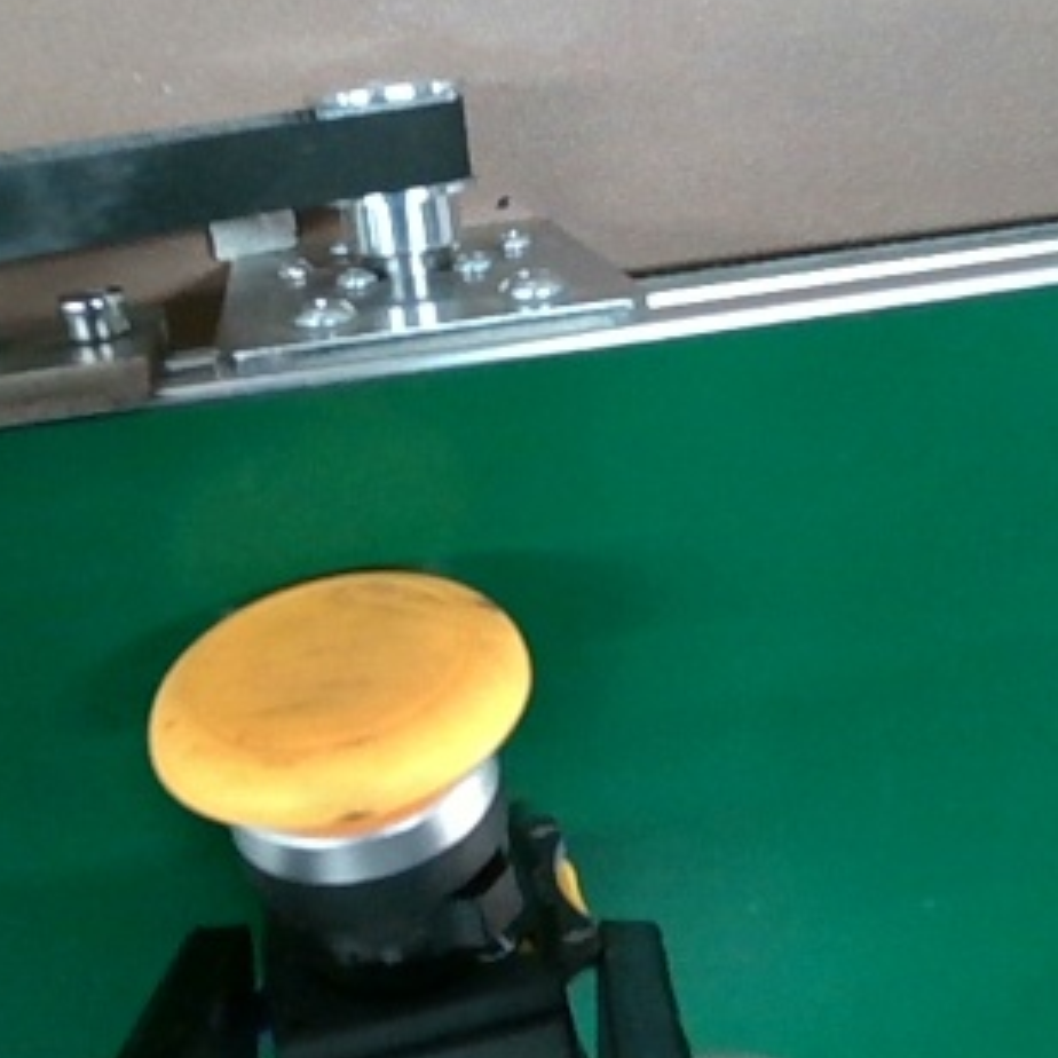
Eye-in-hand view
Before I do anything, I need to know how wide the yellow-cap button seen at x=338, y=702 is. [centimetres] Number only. 4
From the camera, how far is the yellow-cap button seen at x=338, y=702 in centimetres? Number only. 13
